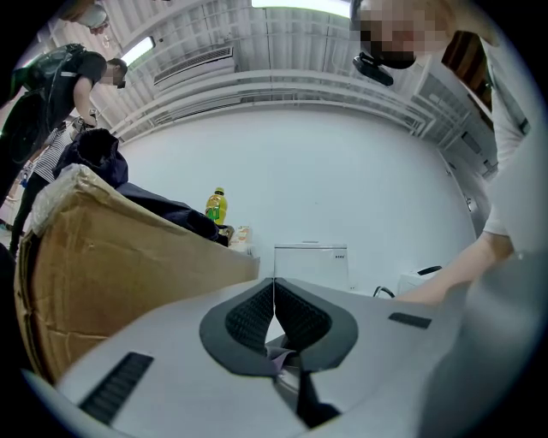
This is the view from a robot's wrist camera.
Question: how far away is the surface at (303, 173) from the camera in this shot
a) 496 mm
b) 121 mm
c) 1002 mm
d) 245 mm
Answer: c

Question: Which of the surface at (175, 150) and the tank at (311, 263) is at the greater distance from the camera?
a) the surface at (175, 150)
b) the tank at (311, 263)
Answer: a

Question: the surface at (358, 178) further than 500 mm from cam
a) Yes
b) No
Answer: a

Question: Estimate the true distance between the tank at (311, 263) and the surface at (344, 150).
a) 1144 mm
b) 603 mm
c) 2172 mm
d) 318 mm
Answer: a

Question: Compare the depth of the surface at (158, 255) and the surface at (231, 148). Which is farther?
a) the surface at (158, 255)
b) the surface at (231, 148)
Answer: b

